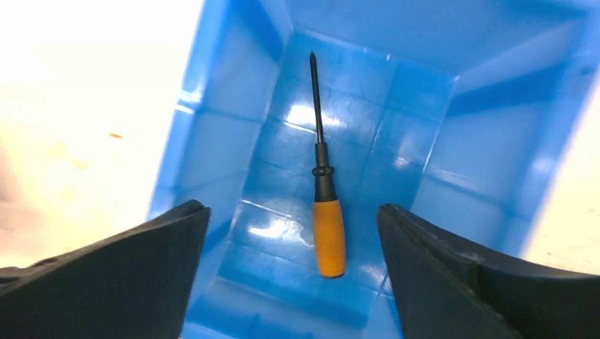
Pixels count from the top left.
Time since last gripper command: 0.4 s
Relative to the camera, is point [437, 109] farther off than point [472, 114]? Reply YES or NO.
YES
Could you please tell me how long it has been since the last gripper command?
It has been 0.4 s since the last gripper command.
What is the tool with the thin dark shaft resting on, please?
It is resting on the smooth, shiny bottom of a blue plastic bin.
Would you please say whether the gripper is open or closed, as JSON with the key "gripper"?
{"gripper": "open"}
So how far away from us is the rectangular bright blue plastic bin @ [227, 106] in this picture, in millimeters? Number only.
174
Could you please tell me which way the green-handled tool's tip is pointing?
The handle is orange, not green; its tip points toward the top.
